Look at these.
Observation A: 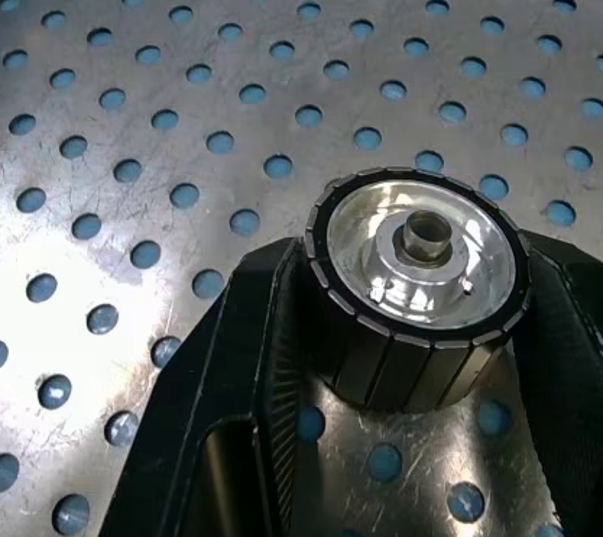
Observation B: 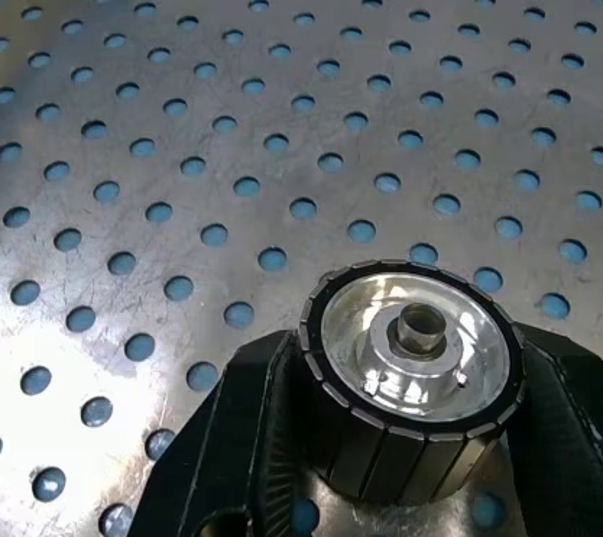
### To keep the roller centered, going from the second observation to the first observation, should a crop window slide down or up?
up

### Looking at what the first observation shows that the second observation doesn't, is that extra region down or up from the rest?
down

